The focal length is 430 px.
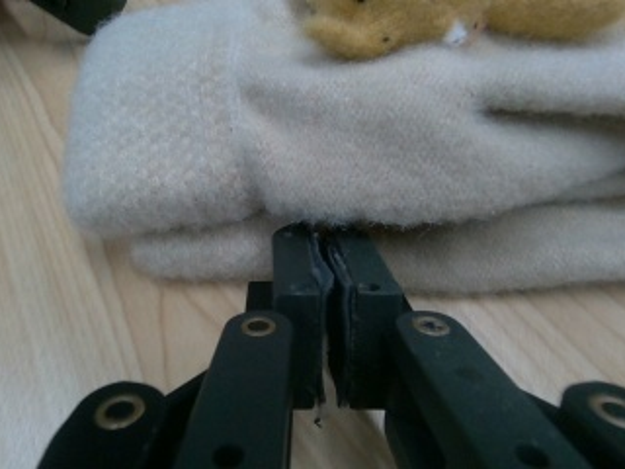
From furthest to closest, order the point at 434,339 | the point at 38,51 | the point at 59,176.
the point at 38,51, the point at 59,176, the point at 434,339

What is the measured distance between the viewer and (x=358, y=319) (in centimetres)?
7.4

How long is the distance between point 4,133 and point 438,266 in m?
0.161

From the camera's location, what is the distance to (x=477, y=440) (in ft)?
0.164

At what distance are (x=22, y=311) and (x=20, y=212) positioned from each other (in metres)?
0.037

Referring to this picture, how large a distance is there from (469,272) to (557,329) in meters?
0.032

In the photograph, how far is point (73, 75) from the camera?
16.7 cm

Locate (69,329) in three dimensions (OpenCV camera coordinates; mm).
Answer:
(-68, 26, 113)

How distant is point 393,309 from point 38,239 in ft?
0.377

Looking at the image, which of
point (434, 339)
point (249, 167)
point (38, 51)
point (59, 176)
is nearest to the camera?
point (434, 339)

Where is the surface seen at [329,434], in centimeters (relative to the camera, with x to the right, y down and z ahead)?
(0.3, 3.8, 8.1)

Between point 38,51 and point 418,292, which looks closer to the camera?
point 418,292

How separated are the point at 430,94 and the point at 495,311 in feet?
0.154

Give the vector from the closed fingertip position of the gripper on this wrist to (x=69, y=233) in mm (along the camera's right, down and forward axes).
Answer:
(-77, -7, 16)

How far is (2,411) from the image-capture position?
0.336 ft

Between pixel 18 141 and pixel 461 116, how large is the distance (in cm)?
15.3

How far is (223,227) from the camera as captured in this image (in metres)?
0.099

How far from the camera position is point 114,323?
0.371ft

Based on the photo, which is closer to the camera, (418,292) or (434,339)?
(434,339)

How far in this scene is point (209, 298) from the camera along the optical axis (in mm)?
97

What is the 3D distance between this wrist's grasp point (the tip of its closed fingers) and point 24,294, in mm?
86

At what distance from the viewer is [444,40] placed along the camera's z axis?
0.090 meters

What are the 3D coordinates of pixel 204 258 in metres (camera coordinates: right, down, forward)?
(-0.025, 0.006, 0.097)

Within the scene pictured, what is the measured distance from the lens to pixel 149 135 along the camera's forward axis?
3.51 inches

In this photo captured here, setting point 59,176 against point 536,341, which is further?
point 59,176

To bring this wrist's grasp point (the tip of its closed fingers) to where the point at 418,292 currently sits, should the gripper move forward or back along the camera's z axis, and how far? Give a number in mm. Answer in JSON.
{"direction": "back", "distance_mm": 18}

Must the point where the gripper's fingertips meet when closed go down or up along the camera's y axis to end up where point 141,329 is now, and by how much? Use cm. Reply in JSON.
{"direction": "down", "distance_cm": 1.9}
